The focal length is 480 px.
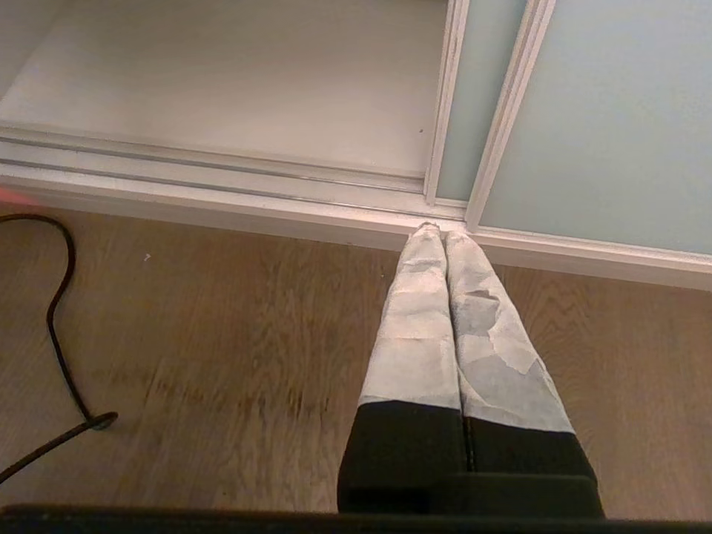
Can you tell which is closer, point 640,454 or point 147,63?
point 640,454

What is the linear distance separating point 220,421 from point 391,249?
384 mm

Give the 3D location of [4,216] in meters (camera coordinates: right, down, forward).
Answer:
(-0.611, -0.088, 0.877)

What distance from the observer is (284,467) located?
696 mm

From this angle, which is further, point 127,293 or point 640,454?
point 127,293

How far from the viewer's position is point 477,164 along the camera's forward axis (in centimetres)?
65.9

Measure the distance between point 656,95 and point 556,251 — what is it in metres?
0.323

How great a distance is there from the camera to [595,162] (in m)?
0.570

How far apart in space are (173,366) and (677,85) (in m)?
0.761

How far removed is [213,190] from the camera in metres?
0.815

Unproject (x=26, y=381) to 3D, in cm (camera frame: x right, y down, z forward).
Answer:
(-49.5, 17.3, 75.3)

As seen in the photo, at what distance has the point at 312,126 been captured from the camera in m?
0.852

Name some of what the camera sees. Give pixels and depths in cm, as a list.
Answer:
- wood floor (216,334): 78.0 cm
- sliding wardrobe door (676,119): 49.0 cm

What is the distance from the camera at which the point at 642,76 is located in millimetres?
451

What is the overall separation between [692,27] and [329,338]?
1.990 ft

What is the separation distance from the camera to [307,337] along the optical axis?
2.546 ft

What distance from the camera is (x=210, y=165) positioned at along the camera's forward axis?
0.832 m
